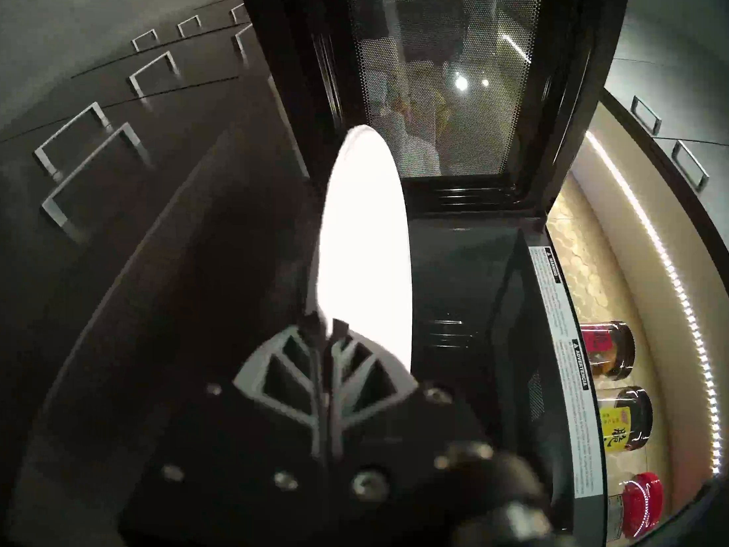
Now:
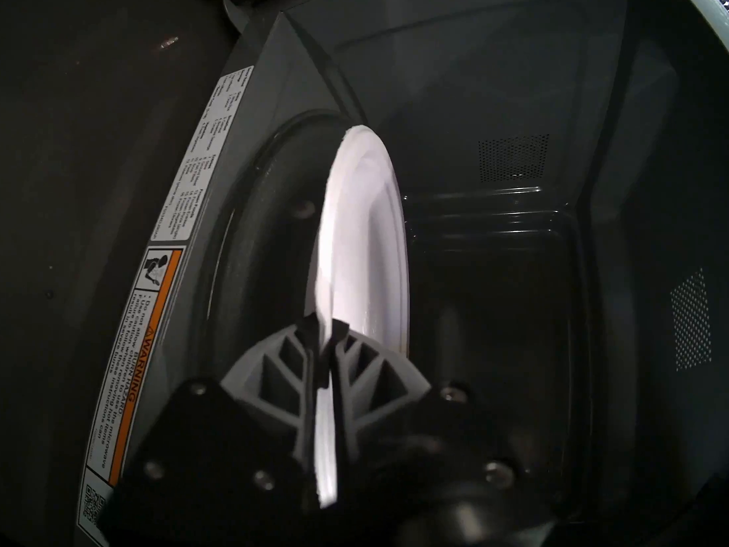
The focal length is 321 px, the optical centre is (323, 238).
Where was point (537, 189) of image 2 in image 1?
[460, 322]
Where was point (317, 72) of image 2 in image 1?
hidden
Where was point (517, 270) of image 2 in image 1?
[447, 370]
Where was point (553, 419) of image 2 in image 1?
hidden
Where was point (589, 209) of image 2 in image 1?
[490, 337]
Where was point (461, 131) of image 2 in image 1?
[423, 289]
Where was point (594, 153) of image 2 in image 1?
[492, 308]
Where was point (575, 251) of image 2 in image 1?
[482, 360]
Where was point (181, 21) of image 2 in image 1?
[315, 230]
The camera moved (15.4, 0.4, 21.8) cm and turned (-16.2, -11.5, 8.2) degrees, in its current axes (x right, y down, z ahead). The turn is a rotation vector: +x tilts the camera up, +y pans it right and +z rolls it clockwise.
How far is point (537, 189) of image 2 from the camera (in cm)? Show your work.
Same point in image 1: (460, 322)
Lens distortion: too large to triangulate
Depth ≈ 33.3 cm
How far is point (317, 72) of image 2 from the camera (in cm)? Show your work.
Same point in image 1: hidden, so can't triangulate
Depth ≈ 23.9 cm
